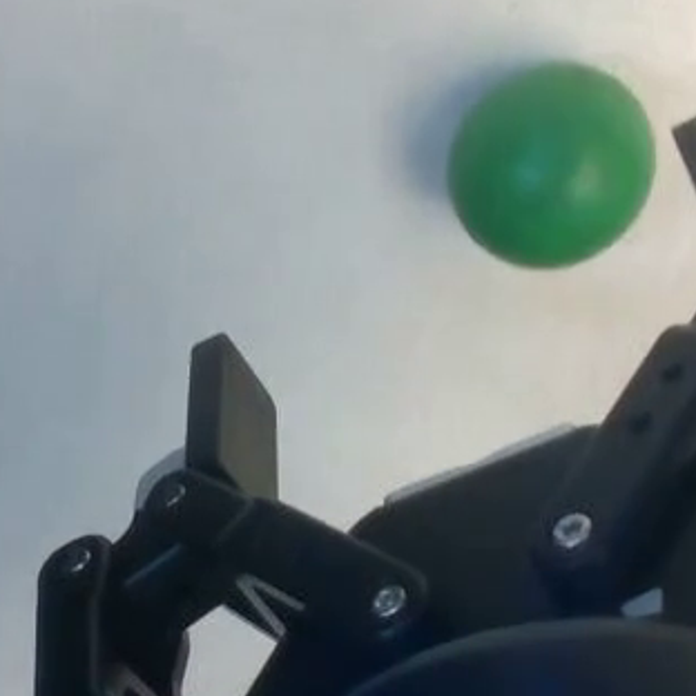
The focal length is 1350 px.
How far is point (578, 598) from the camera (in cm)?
13.4
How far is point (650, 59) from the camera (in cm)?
30.3
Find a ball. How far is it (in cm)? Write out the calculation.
Location: (554, 163)
Edges: (453, 207), (648, 123)
Apparent size = √((648 − 453)² + (207 − 123)²) = 212 px
Real size ≈ 4.3 cm
Distance = focal length × real size ÷ apparent size = 1350 × 4.3 ÷ 212 = 27.4 cm
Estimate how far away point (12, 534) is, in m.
0.404
